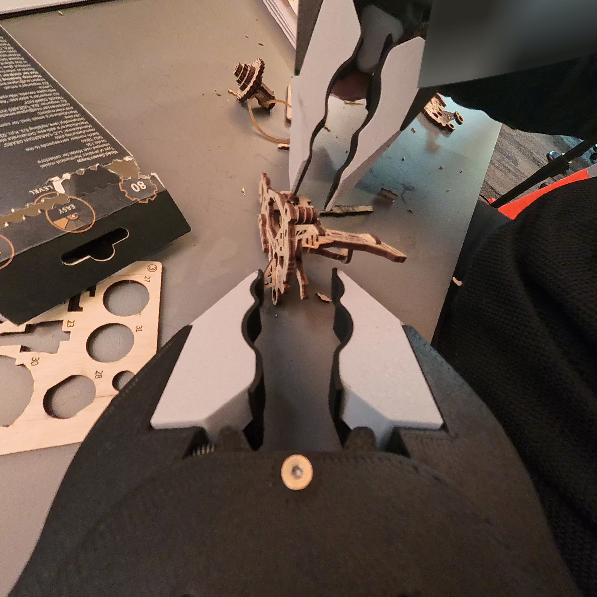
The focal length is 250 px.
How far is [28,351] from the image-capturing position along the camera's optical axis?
11.4cm

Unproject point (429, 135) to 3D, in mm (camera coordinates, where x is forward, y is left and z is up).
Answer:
(315, -164, 204)

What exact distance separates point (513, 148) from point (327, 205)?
2.92 meters

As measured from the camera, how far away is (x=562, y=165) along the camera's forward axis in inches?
26.01

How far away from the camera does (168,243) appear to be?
0.16 m

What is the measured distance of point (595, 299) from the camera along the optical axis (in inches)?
4.81

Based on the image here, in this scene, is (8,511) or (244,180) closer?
(8,511)

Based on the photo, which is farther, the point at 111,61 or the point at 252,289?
the point at 111,61

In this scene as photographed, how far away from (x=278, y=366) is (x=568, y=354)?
0.15 metres

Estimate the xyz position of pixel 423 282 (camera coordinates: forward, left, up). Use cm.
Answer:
(22.0, -11.0, 1.4)

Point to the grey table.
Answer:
(193, 129)

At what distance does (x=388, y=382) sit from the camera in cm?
7.2

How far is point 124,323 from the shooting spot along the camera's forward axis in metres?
0.13

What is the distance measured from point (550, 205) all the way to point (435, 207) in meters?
0.10

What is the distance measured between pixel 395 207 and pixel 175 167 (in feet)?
0.64

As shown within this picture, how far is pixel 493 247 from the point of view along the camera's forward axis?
0.590 feet

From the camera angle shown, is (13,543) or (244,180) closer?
(13,543)

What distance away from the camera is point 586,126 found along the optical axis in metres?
0.22
